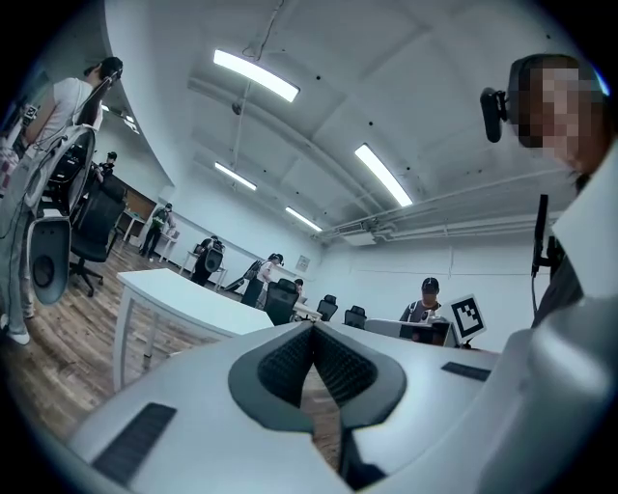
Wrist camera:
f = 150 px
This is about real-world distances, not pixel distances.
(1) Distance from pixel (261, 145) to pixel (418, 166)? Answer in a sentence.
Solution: A straight line from pixel (418, 166) to pixel (261, 145) would be 3.35 m long.
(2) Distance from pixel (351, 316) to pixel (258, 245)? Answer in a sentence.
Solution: A straight line from pixel (258, 245) to pixel (351, 316) would be 3.60 m long.
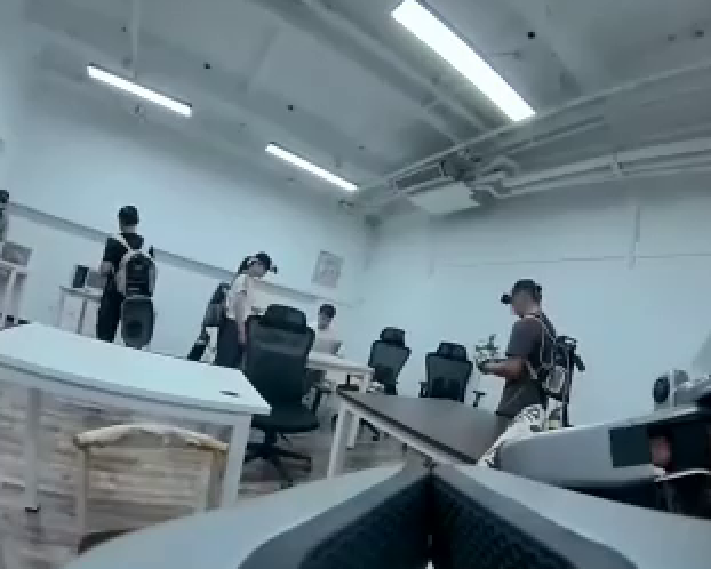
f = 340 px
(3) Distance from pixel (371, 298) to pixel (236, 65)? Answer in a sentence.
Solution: A straight line from pixel (236, 65) to pixel (371, 298) would be 3.78 m long.
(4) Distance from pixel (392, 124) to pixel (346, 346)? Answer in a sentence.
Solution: A straight line from pixel (346, 346) to pixel (392, 124) would be 3.60 m long.
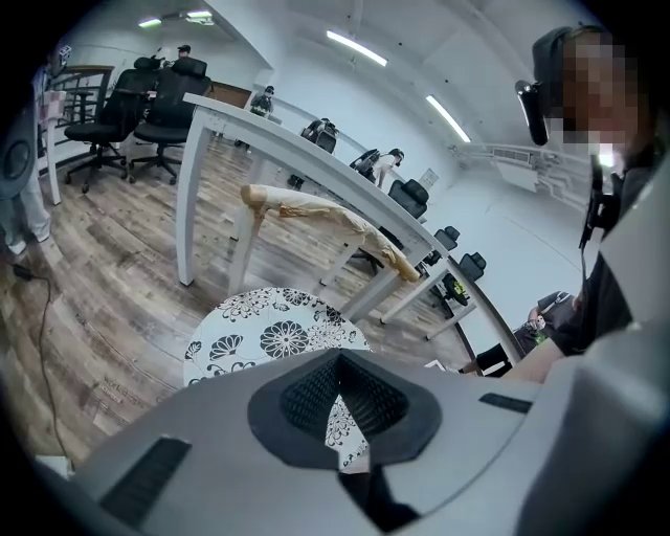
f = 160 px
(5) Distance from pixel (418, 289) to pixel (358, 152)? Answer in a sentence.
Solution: A straight line from pixel (358, 152) to pixel (418, 289) would be 4.14 m long.
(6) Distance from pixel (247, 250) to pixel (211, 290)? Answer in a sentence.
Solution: A straight line from pixel (211, 290) to pixel (247, 250) would be 0.67 m long.
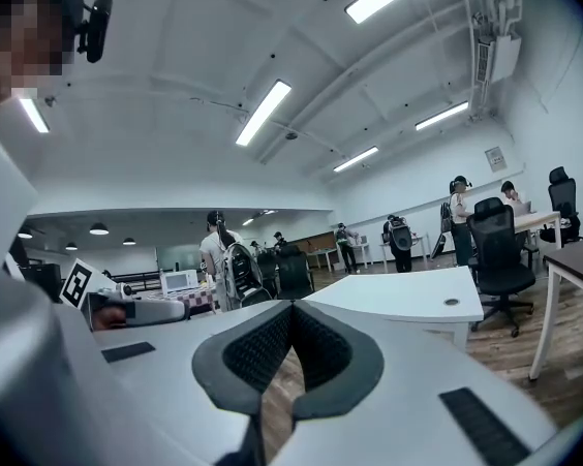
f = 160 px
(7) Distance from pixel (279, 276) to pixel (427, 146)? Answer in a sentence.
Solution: A straight line from pixel (427, 146) to pixel (279, 276) would be 4.92 m long.
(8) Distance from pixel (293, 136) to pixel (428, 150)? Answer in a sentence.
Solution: A straight line from pixel (428, 150) to pixel (293, 136) would be 3.77 m long.
